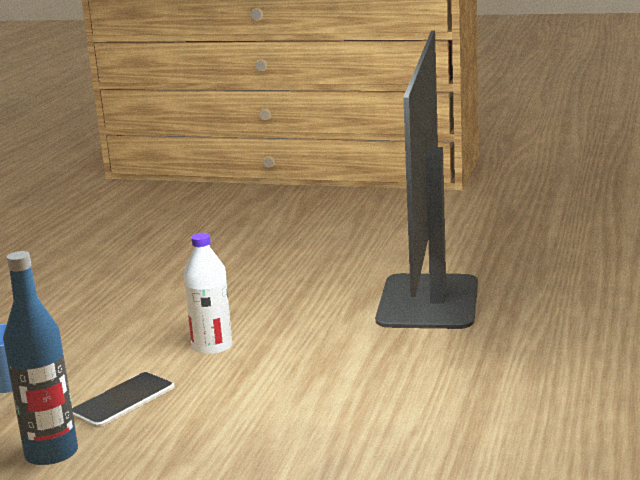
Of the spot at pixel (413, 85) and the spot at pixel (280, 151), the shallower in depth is the spot at pixel (413, 85).
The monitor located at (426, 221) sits 1.90 metres from the camera.
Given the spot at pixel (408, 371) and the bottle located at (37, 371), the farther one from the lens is the spot at pixel (408, 371).
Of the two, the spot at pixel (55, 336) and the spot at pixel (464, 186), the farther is the spot at pixel (464, 186).
